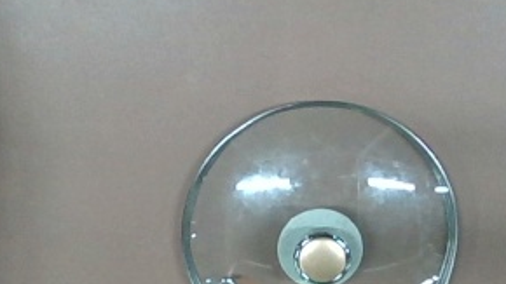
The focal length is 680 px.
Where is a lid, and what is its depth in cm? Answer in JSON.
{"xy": [318, 229], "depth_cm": 55.5}
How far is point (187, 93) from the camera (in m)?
0.579
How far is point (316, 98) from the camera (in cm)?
57.6
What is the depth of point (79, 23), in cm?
57.1
